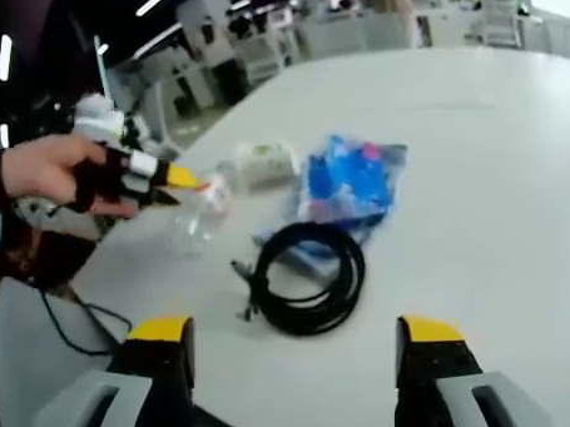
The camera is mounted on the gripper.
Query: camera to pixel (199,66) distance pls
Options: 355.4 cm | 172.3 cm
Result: 355.4 cm
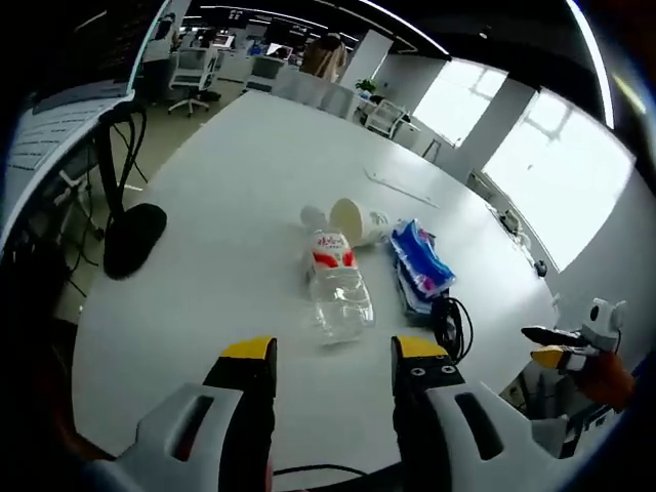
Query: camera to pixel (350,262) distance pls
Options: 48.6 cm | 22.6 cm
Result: 22.6 cm
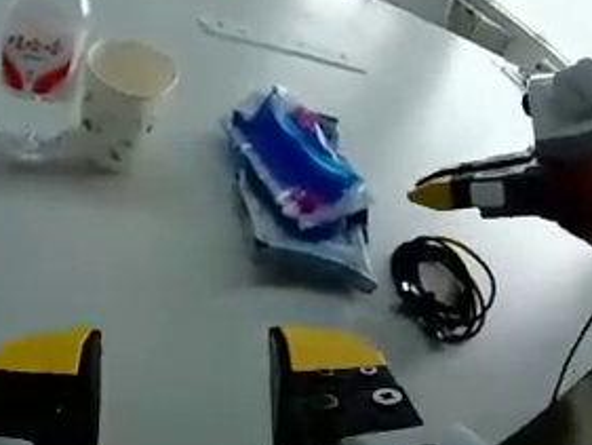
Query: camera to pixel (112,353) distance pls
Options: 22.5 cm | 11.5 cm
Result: 22.5 cm
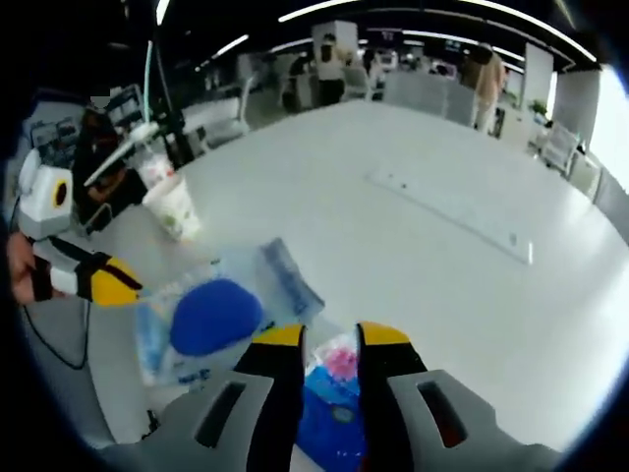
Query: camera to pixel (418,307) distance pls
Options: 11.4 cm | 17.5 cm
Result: 17.5 cm
